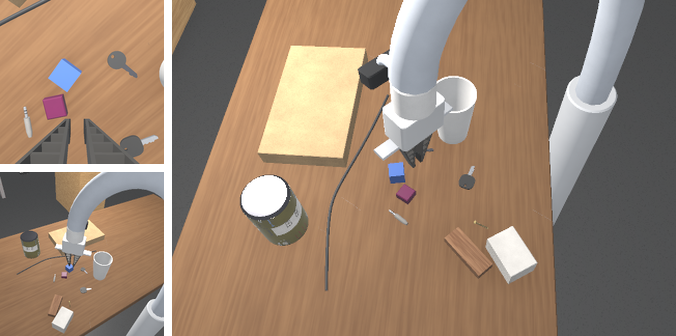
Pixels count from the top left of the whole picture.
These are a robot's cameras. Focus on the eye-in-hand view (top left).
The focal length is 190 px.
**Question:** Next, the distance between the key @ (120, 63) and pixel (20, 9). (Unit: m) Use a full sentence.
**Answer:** The key @ (120, 63) and pixel (20, 9) are 0.130 m apart.

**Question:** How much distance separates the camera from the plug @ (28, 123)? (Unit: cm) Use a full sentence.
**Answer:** The camera is separated from the plug @ (28, 123) by 22.5 cm.

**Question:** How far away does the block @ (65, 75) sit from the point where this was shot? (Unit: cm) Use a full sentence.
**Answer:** The depth of the block @ (65, 75) is 19.7 cm.

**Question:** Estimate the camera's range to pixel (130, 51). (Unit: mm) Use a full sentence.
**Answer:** Pixel (130, 51) lies at roughly 216 mm from the camera.

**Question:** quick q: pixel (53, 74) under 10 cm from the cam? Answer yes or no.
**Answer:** no

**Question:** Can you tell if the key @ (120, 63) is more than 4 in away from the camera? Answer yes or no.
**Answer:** yes

